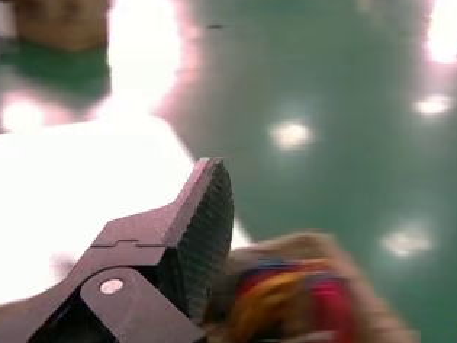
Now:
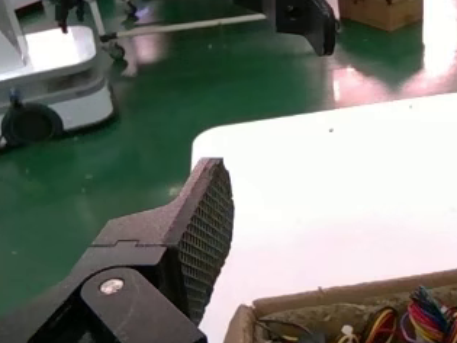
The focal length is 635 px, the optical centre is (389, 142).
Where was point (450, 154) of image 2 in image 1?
[87, 188]
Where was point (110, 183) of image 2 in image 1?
out of view
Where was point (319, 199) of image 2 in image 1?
out of view
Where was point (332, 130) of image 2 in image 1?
out of view
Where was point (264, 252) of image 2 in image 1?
out of view
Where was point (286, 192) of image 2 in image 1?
out of view
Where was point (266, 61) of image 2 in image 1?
out of view
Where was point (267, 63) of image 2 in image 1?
out of view
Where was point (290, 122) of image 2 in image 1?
out of view
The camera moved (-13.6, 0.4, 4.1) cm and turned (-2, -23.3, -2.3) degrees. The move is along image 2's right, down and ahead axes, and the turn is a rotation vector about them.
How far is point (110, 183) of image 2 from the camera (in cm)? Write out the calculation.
Same point in image 1: out of view, so can't triangulate
Depth by eye ≈ 195.4 cm
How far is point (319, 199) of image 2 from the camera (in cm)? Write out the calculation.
Same point in image 1: out of view, so can't triangulate
Depth by eye ≈ 89.3 cm
